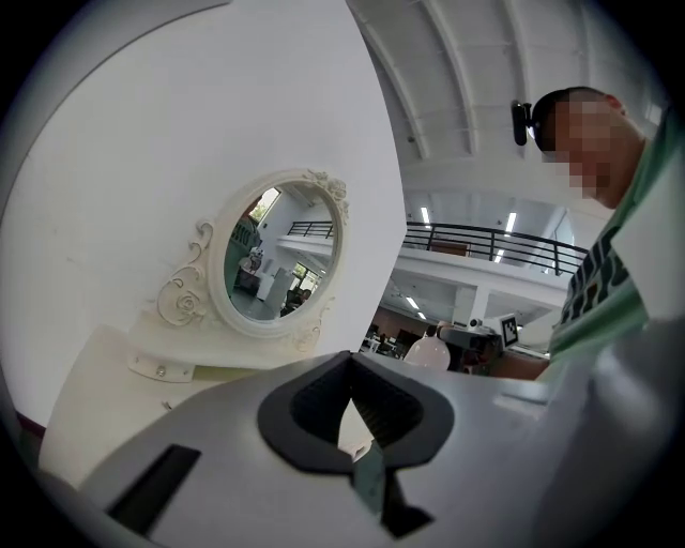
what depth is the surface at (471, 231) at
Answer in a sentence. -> I'd say 314.2 centimeters.
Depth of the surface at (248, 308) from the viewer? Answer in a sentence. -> It's roughly 52.2 centimeters from the lens.
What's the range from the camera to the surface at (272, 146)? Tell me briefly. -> Estimated at 42.4 centimeters.
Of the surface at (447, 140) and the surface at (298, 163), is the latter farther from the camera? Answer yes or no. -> no
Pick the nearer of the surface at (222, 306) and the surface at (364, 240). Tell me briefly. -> The surface at (222, 306).
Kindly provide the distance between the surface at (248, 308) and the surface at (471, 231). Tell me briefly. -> Just about 435.8 centimeters.
